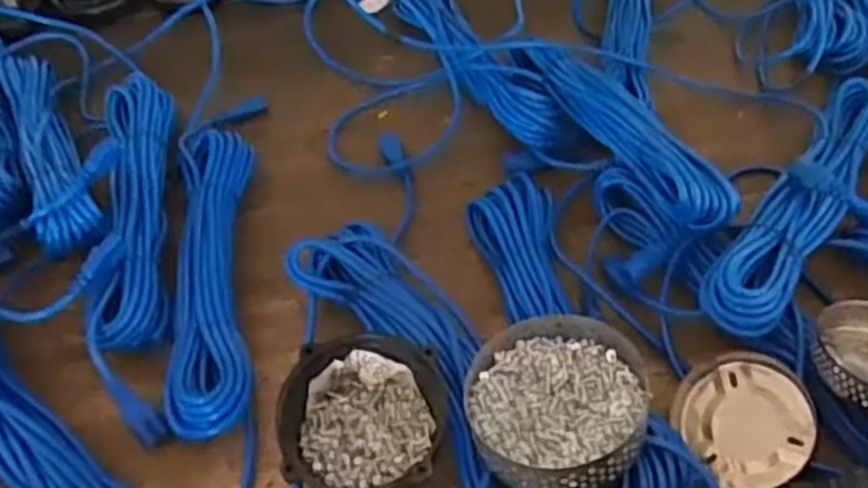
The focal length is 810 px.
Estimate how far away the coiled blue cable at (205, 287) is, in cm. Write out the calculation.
Opposite edges: (230, 130), (203, 440)
Actual size ≈ 29.6 cm
Apparent size = √((230 - 203)² + (440 - 130)²) = 311 px
Depth = focal length × actual size / apparent size = 810 × 29.6 / 311 = 77.1 cm
